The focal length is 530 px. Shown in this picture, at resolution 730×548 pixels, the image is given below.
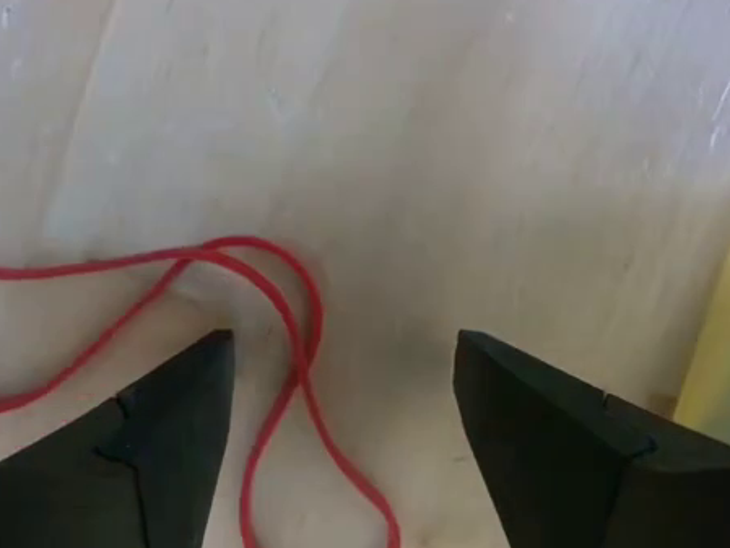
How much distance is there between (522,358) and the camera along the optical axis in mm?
94

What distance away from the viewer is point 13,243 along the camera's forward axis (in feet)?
0.301

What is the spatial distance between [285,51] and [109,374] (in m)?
0.070

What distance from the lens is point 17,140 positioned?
90 mm

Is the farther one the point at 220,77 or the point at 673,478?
the point at 220,77

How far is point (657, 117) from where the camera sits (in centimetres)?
11.1

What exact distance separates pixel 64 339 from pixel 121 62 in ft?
0.174

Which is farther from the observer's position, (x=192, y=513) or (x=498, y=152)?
(x=498, y=152)

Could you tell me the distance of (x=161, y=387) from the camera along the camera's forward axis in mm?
75

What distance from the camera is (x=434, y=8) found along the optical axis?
10.1 cm

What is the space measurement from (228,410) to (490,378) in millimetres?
47

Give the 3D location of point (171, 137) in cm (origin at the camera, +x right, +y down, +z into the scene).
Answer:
(-3.6, -2.6, 9.5)

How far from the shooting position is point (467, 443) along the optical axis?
0.363 ft

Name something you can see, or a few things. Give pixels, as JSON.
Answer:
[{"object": "red rubber band", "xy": [80, 329]}]

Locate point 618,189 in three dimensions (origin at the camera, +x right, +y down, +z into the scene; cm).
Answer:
(5.0, -1.7, 11.1)

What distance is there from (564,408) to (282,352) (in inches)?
2.02

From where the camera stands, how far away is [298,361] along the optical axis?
103 mm
